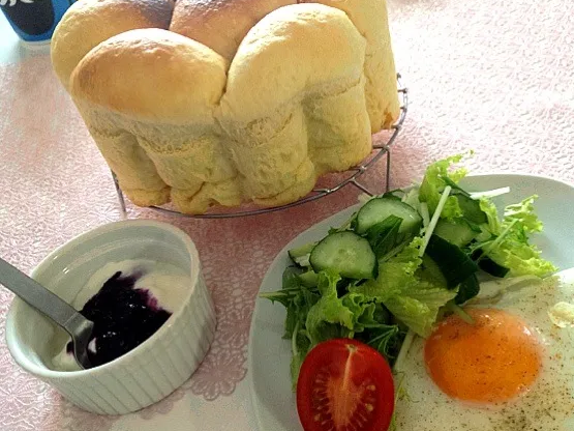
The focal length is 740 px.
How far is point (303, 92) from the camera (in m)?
0.349
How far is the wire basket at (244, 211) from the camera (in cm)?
41.7
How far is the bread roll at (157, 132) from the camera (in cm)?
33.8
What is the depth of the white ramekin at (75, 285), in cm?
33.8
